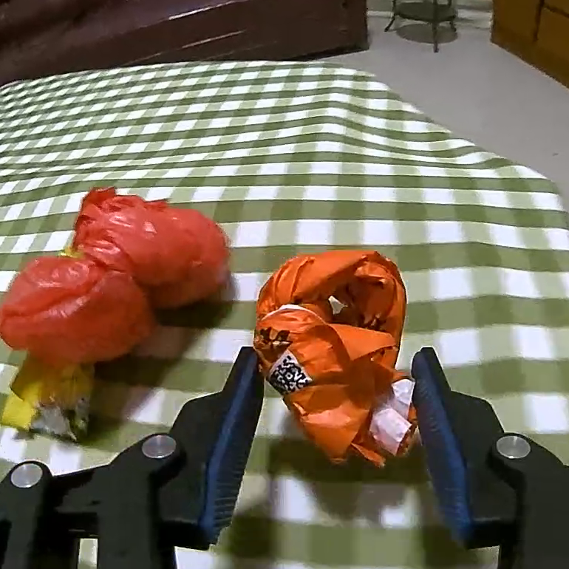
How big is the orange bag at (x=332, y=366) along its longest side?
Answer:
5 centimeters
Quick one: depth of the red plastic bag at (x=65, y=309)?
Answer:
12 centimeters
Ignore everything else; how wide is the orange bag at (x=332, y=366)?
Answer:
3 centimeters
